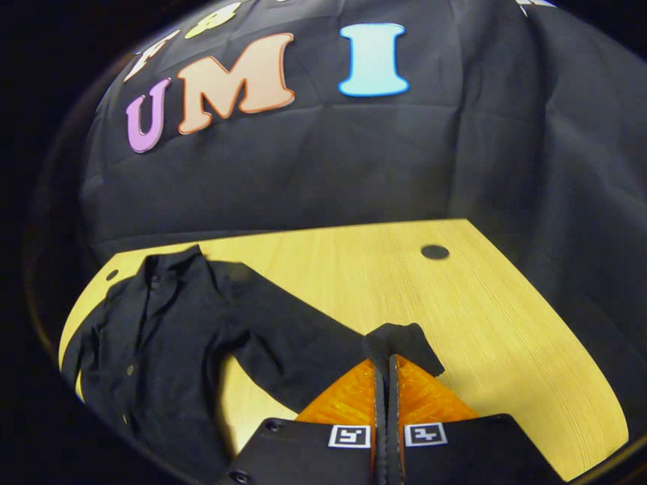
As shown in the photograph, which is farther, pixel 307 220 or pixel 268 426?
pixel 307 220

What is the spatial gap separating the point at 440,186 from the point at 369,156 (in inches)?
6.95

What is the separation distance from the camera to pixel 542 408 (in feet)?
0.32

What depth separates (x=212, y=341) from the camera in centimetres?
24.3

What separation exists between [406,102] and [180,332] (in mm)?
615

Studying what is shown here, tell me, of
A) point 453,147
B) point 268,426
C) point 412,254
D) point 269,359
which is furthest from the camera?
point 453,147

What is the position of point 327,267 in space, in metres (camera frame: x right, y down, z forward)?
(0.007, 0.040, 0.359)

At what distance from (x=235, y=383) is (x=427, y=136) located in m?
0.59

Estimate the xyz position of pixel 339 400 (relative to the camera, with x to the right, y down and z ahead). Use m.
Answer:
(0.003, 0.073, 0.082)

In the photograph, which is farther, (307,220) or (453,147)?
(307,220)

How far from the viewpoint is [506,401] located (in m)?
0.12

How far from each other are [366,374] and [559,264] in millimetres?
742

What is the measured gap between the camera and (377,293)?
288 mm

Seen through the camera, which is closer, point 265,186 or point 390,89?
point 390,89

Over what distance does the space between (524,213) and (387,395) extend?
657mm

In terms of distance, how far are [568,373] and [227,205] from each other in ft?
2.46

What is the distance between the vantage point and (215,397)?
18.3 cm

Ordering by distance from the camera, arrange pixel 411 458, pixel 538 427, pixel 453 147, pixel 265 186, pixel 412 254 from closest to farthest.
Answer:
pixel 411 458
pixel 538 427
pixel 412 254
pixel 453 147
pixel 265 186

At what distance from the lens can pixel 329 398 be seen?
3.29 inches

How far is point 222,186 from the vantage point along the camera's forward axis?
59.6cm

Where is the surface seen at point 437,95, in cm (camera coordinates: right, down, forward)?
(21.7, -38.4, 41.2)

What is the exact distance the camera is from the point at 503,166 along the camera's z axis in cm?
44.5

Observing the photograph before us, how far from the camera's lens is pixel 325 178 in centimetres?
54.5
